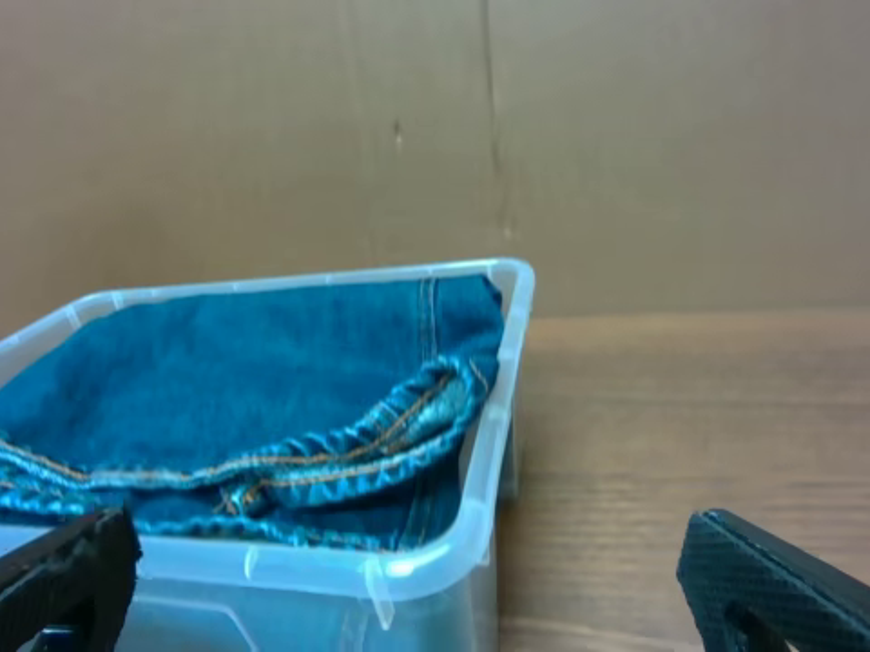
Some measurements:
The horizontal offset in the image from the tool tip to the jeans at (234, 408) is 9.7 cm left.
